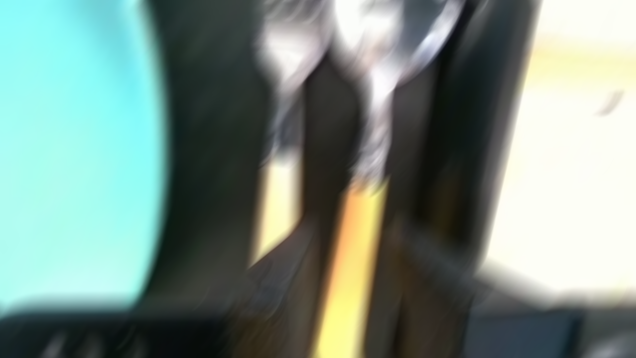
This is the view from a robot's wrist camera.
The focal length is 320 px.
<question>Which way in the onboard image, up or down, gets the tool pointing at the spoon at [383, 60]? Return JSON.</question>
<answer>{"result": "up"}</answer>
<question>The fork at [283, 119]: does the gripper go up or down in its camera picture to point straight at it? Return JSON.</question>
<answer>{"result": "up"}</answer>
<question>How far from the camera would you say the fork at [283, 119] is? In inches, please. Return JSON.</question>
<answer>{"result_in": 4.4}</answer>
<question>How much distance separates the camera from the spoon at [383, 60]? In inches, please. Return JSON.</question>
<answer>{"result_in": 4.3}</answer>
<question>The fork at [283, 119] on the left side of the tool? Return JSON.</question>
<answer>{"result": true}</answer>
